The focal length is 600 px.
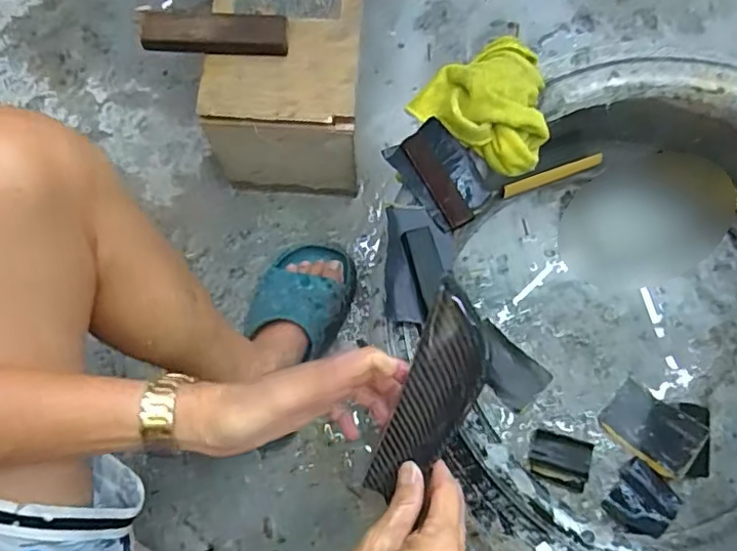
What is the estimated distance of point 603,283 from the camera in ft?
2.58

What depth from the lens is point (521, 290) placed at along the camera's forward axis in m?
0.78

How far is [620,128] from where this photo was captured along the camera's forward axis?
0.79 metres

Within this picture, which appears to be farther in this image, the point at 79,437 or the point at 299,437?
the point at 299,437

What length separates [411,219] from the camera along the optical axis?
0.57 metres

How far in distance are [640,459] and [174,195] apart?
27.85 inches

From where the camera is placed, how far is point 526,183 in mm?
774

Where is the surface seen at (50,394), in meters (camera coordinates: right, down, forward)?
(-0.190, 0.072, 0.365)

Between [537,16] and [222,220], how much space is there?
0.56 metres

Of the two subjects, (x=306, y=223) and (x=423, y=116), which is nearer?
(x=423, y=116)

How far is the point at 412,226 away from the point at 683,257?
444 mm

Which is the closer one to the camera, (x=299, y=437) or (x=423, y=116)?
(x=423, y=116)

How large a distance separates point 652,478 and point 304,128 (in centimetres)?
58.2

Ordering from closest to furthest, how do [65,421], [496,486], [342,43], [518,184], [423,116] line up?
[65,421]
[496,486]
[423,116]
[342,43]
[518,184]

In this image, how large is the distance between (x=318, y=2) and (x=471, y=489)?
56.8 cm

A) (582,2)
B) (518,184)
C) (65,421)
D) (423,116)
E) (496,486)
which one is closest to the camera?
(65,421)

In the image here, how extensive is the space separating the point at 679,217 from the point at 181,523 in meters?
0.75

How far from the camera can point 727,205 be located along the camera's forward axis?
0.79 meters

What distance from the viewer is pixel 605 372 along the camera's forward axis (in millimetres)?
750

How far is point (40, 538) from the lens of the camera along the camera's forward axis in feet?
1.41

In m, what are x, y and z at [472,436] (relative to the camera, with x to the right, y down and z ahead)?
(0.090, 0.140, 0.514)

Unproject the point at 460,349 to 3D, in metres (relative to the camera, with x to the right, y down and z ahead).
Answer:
(0.057, 0.046, 0.363)

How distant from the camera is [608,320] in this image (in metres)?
0.77
